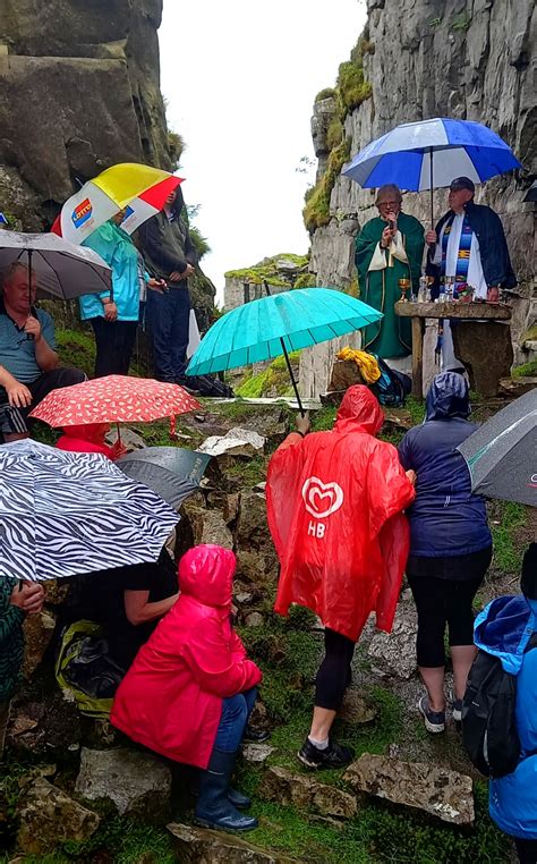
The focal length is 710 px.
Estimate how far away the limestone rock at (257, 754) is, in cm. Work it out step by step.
Endpoints: (242, 750), (275, 751)
Physical size ≈ 18.2 cm
Apparent size = √((275 - 242)² + (751 - 750)²) = 33 px
Depth = focal length · physical size / apparent size = 710 · 18.2 / 33 = 391.6 cm
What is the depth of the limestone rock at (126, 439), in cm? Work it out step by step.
Endpoints: (107, 433), (145, 445)
Physical size ≈ 39.0 cm
Apparent size = √((145 - 107)² + (445 - 433)²) = 40 px
Depth = focal length · physical size / apparent size = 710 · 39.0 / 40 = 692.2 cm
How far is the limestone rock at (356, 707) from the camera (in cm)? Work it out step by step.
Endpoints: (355, 688), (355, 727)
Physical size ≈ 23.1 cm
Apparent size = 727 - 688 = 39 px
Depth = focal length · physical size / apparent size = 710 · 23.1 / 39 = 420.5 cm
